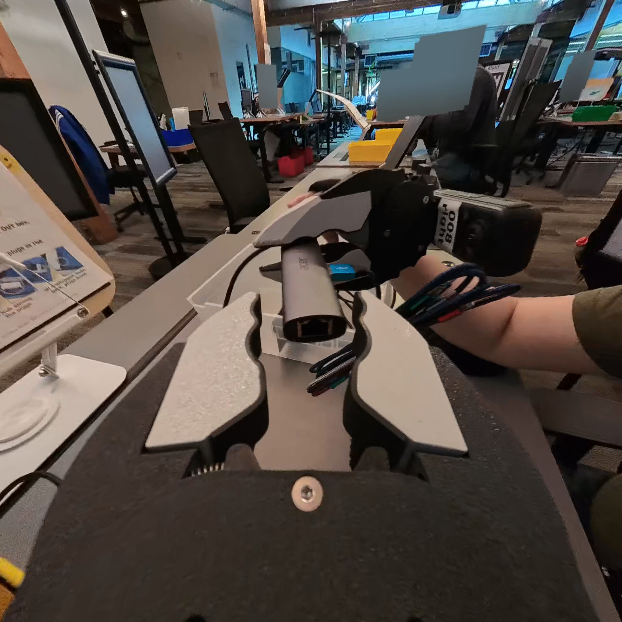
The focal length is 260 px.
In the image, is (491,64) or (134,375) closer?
(134,375)

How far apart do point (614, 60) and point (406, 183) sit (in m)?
6.031

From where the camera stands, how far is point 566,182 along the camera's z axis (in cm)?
320.9

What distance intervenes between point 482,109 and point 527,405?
204.1 cm

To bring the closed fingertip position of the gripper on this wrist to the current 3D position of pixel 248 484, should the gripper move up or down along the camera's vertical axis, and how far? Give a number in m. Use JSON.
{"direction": "down", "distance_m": 0.042}

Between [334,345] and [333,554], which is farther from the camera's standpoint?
[334,345]

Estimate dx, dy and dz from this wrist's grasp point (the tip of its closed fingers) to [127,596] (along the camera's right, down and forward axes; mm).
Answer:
(-26, 50, -106)

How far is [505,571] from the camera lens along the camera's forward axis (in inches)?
1.61

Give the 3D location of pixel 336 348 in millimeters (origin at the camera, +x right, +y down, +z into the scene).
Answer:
(37, 55, 382)

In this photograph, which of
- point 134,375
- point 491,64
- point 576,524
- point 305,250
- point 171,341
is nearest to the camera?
point 305,250

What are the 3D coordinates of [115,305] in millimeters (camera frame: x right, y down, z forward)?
(-1349, -41, 1803)

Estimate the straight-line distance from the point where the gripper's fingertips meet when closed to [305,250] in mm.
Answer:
43

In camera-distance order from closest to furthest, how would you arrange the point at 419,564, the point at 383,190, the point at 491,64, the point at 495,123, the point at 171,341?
1. the point at 419,564
2. the point at 383,190
3. the point at 171,341
4. the point at 495,123
5. the point at 491,64

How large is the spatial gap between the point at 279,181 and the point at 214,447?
482.3cm

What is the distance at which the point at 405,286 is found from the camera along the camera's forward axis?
1.095ft

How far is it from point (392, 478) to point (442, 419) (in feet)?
0.080

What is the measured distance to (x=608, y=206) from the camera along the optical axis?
2.830m

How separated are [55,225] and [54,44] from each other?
565.5 cm

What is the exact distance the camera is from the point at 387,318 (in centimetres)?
10.6

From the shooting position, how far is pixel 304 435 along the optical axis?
13.20 inches

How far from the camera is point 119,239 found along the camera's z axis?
106.10 inches

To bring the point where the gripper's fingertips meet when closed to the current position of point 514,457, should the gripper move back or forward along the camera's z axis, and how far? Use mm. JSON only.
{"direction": "back", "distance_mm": 84}

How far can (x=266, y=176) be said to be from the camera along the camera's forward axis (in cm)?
431.2

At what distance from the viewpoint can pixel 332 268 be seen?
16.6cm

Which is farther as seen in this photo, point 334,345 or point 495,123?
point 495,123

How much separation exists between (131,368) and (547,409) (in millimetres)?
720

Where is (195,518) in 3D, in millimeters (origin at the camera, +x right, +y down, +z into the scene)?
(-20, 36, 46)
